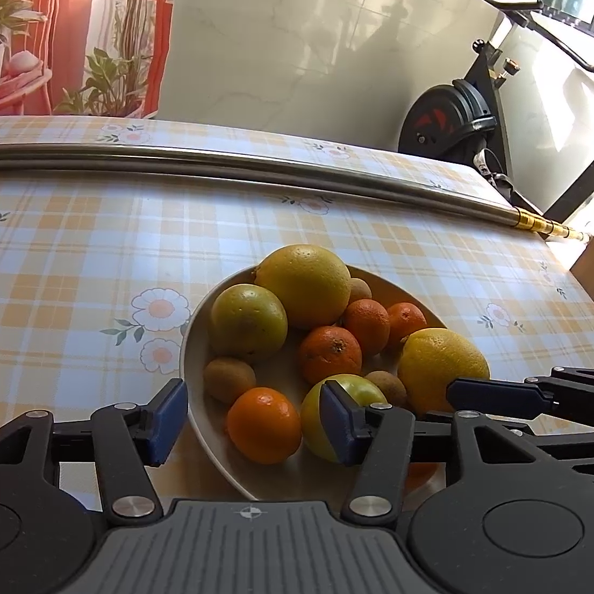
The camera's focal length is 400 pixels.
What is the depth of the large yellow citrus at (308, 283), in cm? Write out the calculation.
Actual span: about 5.7 cm
Edge pixels: (280, 248), (337, 318)
Span in the image = sqrt((337 - 280)^2 + (318 - 248)^2) = 90 px
Distance from the camera = focal length * actual span / span in the image = 400 * 5.7 / 90 = 25.3 cm
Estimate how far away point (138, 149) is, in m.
0.36
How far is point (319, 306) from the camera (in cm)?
24.5
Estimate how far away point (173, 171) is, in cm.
37.9
